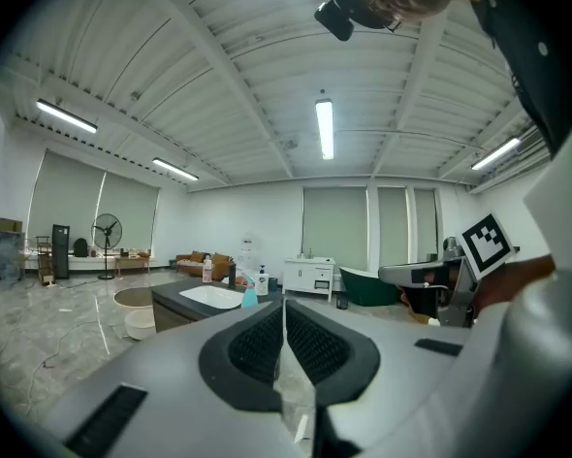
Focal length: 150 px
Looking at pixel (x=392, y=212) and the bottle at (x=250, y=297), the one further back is pixel (x=392, y=212).
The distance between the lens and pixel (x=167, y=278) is 2.92 m.
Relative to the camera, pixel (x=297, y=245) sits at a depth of 3.44 m.
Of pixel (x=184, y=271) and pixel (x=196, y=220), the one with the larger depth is pixel (x=196, y=220).
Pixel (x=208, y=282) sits 1.08 m from the camera.
